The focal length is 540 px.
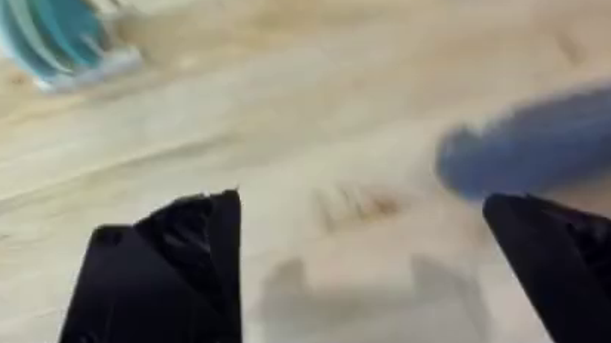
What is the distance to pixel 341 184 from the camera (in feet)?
1.812

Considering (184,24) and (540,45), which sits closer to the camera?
(540,45)

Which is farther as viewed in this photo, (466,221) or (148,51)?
(148,51)

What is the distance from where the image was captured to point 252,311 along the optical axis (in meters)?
0.521

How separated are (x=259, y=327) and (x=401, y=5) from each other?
377mm

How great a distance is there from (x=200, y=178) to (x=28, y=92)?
0.803ft

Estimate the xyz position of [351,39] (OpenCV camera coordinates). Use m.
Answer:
(0.049, -0.146, 0.602)

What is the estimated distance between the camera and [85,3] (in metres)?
0.577

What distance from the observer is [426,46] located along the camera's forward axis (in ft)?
1.943

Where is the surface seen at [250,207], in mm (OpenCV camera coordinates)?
(-57, 37, 551)

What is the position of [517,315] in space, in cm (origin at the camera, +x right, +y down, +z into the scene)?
(18.6, 12.8, 50.8)

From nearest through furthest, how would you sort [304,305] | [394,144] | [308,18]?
[304,305]
[394,144]
[308,18]

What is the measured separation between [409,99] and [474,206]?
0.412 ft

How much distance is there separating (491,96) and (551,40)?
88 mm

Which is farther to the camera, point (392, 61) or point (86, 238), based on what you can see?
point (392, 61)

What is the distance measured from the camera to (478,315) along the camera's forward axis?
0.509 m

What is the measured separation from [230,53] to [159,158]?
5.70 inches

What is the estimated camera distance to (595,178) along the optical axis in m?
0.531

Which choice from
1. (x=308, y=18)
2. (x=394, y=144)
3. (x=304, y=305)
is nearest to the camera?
(x=304, y=305)

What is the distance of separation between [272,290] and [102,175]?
226mm

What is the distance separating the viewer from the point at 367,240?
1.754 feet

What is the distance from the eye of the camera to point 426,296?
0.517 metres

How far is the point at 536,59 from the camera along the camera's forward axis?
1.898 ft
